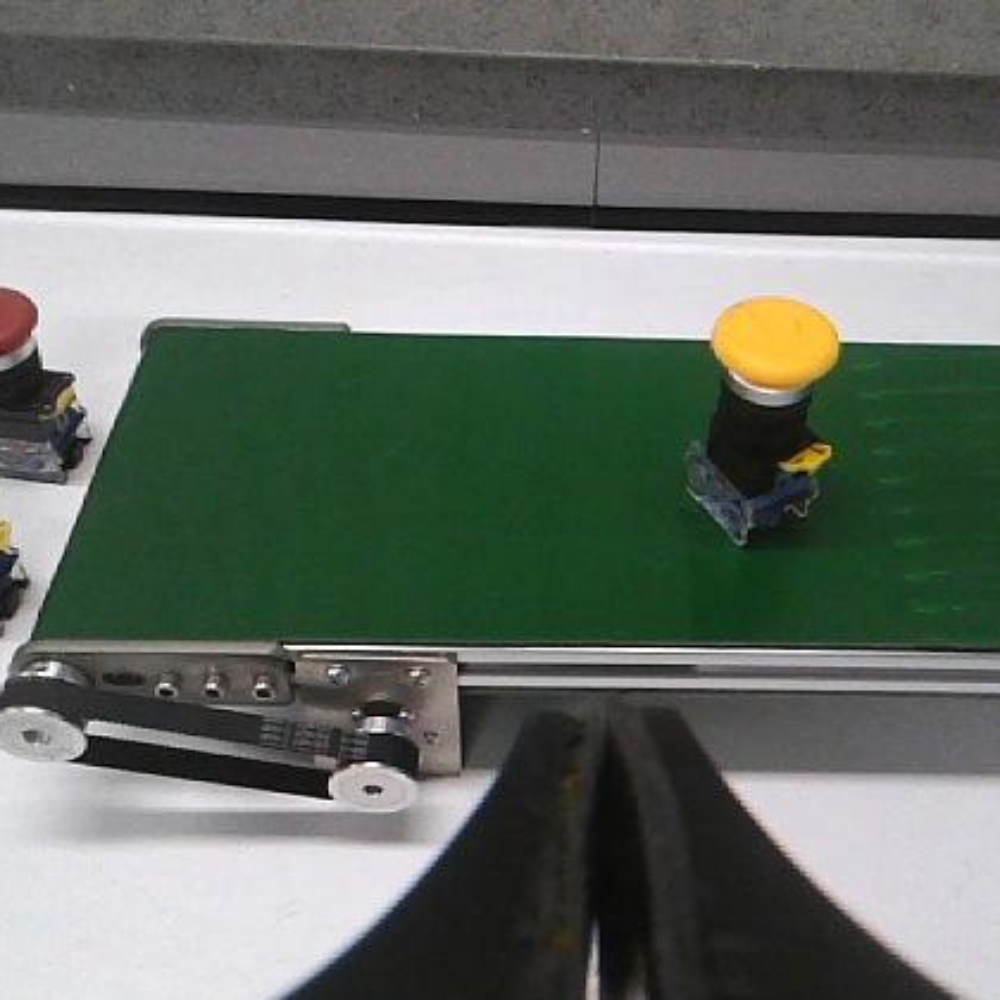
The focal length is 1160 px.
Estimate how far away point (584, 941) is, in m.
0.077
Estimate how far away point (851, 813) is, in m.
0.397
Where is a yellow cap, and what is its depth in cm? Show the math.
Position in the image: (777, 344)
Opposite edges: (713, 344), (839, 344)
Span in pixels = 839 - 713 = 126 px
Actual span ~ 3.7 cm
Depth = focal length * actual span / span in pixels = 1160 * 3.7 / 126 = 34.1 cm
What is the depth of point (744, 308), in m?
0.351
